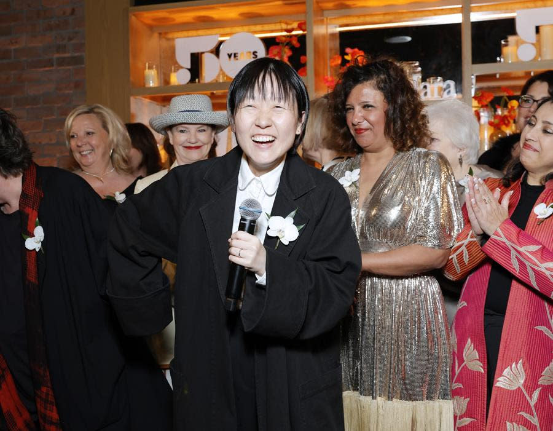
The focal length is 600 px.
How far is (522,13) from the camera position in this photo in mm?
4348

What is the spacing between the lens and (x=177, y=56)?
5.02 m

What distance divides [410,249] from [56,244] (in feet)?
4.18

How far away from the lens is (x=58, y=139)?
5113 mm

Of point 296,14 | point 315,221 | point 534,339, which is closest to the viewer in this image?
point 315,221

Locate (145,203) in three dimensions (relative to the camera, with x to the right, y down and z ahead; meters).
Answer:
(-0.35, -0.03, 1.63)

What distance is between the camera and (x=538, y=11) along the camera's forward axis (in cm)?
429

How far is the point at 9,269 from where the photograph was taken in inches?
90.0

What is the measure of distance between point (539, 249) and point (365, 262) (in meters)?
0.56

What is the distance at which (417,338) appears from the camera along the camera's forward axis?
2123 millimetres

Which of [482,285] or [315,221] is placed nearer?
[315,221]

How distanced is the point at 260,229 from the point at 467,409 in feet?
3.42

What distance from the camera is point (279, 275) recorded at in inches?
53.5

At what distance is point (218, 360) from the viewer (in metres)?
1.52

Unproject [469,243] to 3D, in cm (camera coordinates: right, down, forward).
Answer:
(68, 10, 210)

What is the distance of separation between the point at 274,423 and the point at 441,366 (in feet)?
2.89

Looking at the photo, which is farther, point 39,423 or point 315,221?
point 39,423

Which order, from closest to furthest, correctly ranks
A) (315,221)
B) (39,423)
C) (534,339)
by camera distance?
(315,221) < (534,339) < (39,423)

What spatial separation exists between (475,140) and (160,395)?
1.77 m

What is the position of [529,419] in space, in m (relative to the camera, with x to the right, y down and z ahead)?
(0.80, 0.64, 1.89)

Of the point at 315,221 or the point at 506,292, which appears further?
the point at 506,292

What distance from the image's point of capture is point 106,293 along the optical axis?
1734mm

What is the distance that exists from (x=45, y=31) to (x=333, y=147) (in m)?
3.54
